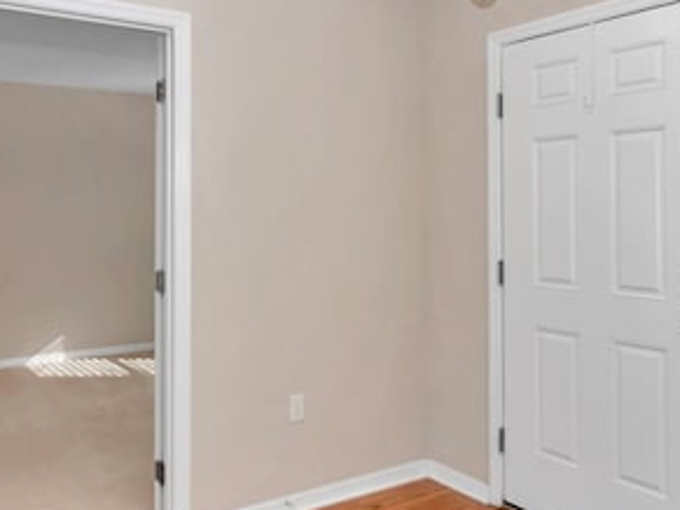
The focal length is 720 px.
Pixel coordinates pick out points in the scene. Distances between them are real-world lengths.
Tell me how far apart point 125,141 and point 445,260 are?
4413 millimetres

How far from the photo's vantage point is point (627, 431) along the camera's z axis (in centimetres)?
283

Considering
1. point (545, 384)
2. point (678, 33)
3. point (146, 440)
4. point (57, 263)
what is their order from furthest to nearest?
1. point (57, 263)
2. point (146, 440)
3. point (545, 384)
4. point (678, 33)

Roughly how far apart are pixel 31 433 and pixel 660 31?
4031 mm

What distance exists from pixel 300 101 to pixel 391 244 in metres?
0.86

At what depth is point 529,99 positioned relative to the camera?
10.3ft

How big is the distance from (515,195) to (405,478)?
153cm

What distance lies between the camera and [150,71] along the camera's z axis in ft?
19.7

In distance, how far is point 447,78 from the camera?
11.6 feet

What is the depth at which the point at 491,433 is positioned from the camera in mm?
3394

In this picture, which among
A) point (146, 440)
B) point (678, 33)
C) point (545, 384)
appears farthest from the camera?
point (146, 440)

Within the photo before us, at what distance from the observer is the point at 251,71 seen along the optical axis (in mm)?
3094

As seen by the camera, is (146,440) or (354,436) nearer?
(354,436)

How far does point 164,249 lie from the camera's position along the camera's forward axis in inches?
118

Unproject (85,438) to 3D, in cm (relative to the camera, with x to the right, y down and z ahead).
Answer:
(-153, 109, 434)

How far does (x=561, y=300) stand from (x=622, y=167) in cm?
61

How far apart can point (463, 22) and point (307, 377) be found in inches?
72.5

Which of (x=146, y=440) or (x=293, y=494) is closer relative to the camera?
(x=293, y=494)

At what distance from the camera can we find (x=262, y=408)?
3213mm

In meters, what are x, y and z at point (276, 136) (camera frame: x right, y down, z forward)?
(-0.28, -0.53, 3.19)

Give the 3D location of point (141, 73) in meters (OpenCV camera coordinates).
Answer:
(-1.71, -1.57, 6.11)

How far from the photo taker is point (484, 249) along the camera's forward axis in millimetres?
3388

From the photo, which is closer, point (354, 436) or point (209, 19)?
point (209, 19)
